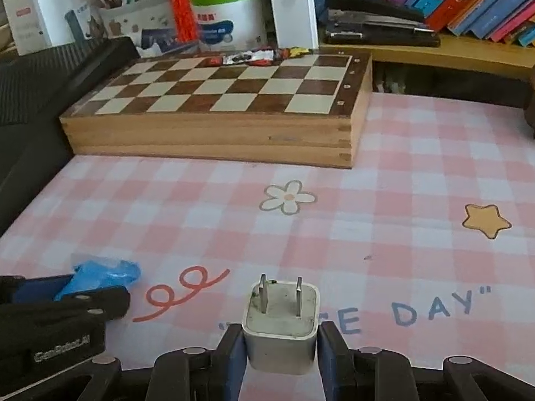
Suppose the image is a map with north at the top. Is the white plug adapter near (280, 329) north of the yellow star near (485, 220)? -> no
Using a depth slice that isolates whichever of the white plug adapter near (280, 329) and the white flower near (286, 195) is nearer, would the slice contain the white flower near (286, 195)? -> no
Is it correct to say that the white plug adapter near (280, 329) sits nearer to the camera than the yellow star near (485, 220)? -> yes
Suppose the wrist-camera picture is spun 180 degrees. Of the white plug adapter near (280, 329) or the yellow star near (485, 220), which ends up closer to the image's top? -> the white plug adapter
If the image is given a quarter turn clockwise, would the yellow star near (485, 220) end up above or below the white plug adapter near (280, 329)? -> below
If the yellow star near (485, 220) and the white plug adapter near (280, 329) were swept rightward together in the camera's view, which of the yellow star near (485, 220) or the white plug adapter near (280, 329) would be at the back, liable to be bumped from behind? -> the white plug adapter
